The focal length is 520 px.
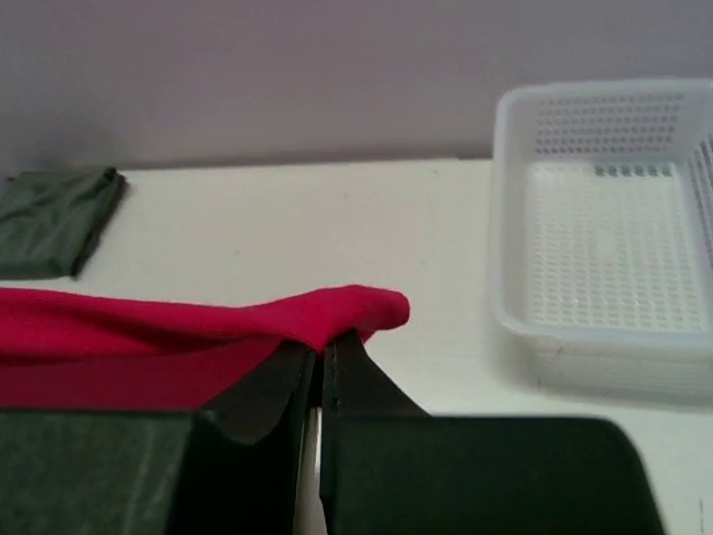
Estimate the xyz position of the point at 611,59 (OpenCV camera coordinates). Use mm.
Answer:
(299, -244, 605)

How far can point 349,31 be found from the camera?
622 mm

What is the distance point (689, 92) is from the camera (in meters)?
0.61

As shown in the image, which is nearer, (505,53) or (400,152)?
(505,53)

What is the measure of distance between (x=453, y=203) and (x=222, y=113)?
36.3 centimetres

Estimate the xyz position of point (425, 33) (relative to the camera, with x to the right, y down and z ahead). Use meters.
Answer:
(0.082, -0.277, 0.612)

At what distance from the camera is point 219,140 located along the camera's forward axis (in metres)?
0.81

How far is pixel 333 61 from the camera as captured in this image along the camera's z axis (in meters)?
0.66

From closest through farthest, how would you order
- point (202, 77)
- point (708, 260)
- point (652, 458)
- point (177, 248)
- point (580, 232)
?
point (652, 458)
point (708, 260)
point (580, 232)
point (202, 77)
point (177, 248)

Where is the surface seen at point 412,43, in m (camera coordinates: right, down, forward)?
(0.067, -0.271, 0.625)

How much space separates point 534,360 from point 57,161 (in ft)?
2.81

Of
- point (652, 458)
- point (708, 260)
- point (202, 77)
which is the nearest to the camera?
point (652, 458)

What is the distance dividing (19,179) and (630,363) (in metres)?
0.96

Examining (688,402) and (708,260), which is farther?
(708,260)

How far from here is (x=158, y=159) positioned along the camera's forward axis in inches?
34.28

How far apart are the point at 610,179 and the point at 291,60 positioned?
1.448 ft

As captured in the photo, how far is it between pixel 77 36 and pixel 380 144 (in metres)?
0.44

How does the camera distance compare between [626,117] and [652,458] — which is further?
[626,117]

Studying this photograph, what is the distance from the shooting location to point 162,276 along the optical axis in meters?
0.74

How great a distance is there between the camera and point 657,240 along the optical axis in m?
0.61

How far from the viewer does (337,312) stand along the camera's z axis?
0.13m

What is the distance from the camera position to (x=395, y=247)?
689mm

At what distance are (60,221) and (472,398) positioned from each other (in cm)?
67.8
